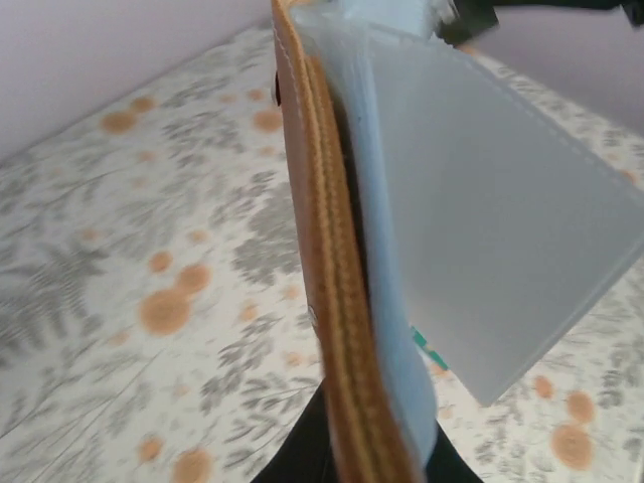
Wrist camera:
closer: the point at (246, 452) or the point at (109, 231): point at (246, 452)
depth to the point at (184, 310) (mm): 428
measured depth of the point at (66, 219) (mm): 472
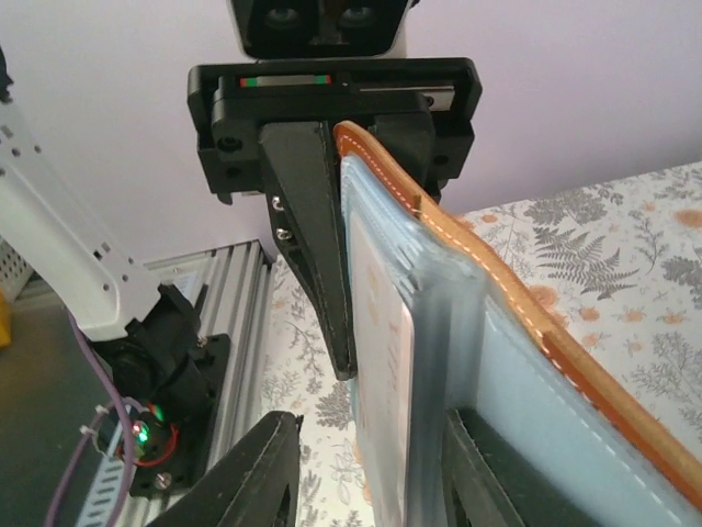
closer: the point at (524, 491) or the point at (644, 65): point at (524, 491)
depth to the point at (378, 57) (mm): 169
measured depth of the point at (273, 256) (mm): 769
